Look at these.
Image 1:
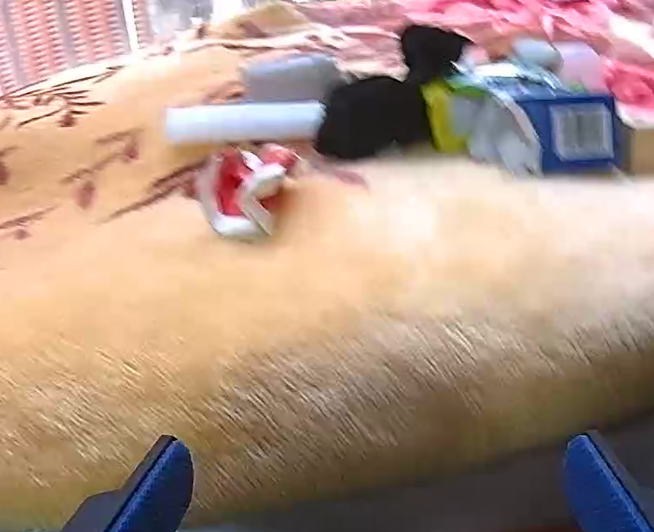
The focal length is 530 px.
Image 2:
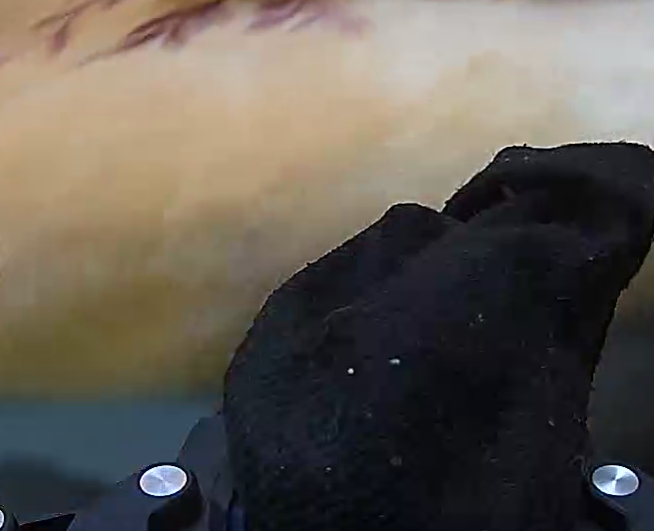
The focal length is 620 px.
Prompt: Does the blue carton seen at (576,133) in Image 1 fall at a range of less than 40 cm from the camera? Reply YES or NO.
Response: YES.

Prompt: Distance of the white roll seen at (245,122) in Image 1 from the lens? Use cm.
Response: Roughly 38.1 cm.

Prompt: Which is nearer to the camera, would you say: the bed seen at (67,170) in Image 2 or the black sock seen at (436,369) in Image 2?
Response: The black sock.

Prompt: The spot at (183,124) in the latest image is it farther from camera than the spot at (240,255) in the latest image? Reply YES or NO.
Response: YES.

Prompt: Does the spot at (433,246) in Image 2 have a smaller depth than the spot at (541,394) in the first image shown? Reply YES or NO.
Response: YES.

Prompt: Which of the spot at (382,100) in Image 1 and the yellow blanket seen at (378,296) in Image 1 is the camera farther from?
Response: The spot at (382,100) in Image 1.

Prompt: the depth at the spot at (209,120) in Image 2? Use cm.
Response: Roughly 22.1 cm.

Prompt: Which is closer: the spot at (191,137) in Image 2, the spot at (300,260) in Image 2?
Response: The spot at (300,260) in Image 2.

